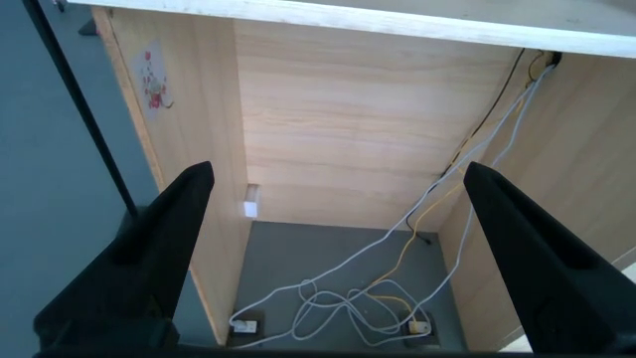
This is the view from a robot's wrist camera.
Operator: depth of pixel (500, 75)
Roughly is fine. Reply in plain English.
Robot: Its depth is about 0.83 meters.
Operator: How much distance separates the camera from pixel (459, 105)? Roughly is fine. Reply in plain English.
Robot: It's 0.90 meters away.
Operator: Could you estimate how far pixel (427, 293) is from the camera? Roughly is fine. Reply in plain English.
Robot: About 1.13 meters from the camera.
Operator: Estimate depth: pixel (272, 107). Roughly is fine. Reply in plain English.
Robot: Pixel (272, 107) sits about 0.90 meters away.
Operator: I need to know which of pixel (256, 167) and pixel (141, 186) is farther from the camera. Reply in plain English.
Robot: pixel (141, 186)
Operator: Find the depth of pixel (409, 329). Roughly is fine. Reply in plain English.
Robot: Somewhere near 1.06 meters.
Operator: If you measured straight from pixel (427, 293) to pixel (256, 167) with a ruler, what would you get? Roughly is fine. Reply in plain English.
Robot: Roughly 0.70 meters in a straight line.
